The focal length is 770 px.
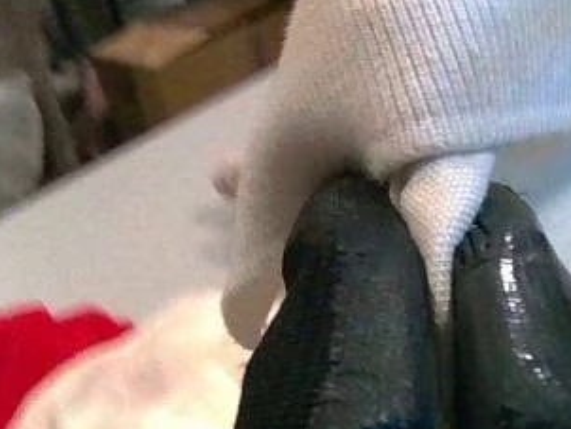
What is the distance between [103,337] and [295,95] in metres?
0.41

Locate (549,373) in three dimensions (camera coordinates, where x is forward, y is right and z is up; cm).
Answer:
(6.0, 2.1, -1.3)

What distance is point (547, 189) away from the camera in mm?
100

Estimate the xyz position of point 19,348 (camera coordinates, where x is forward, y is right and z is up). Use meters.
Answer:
(0.453, -0.149, -0.075)

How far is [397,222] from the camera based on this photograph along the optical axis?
0.07 meters

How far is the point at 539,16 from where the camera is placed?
8.2 cm

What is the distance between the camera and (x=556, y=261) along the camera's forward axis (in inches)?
2.76

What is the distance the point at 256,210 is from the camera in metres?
0.10

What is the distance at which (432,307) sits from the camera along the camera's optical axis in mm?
70

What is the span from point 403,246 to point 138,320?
47.3 centimetres

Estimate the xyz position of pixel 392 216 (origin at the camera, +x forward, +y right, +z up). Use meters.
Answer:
(0.075, 0.011, 0.000)

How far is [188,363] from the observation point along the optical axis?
397 mm

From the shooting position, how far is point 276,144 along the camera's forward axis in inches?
3.55

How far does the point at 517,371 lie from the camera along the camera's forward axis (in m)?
0.06

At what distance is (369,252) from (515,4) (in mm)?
33

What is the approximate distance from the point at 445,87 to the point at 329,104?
1.3 centimetres
